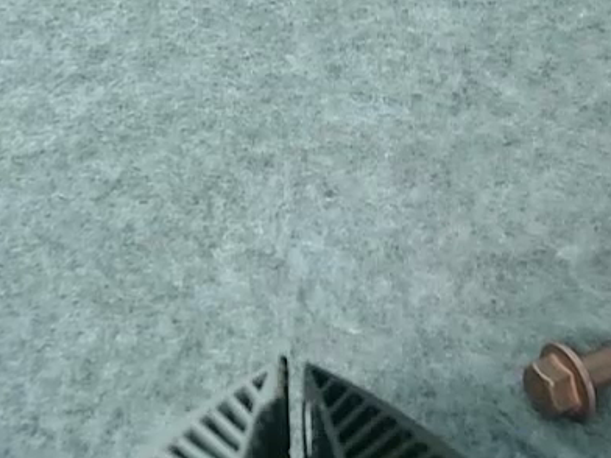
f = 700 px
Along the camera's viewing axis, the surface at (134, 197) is 20.7 centimeters out.
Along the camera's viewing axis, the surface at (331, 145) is 20.9 centimeters out.
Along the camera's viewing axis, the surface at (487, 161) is 20.1 centimeters out.
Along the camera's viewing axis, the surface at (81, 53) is 23.7 centimeters out.
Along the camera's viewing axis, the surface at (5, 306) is 19.3 centimeters out.
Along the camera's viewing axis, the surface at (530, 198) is 19.4 centimeters out.
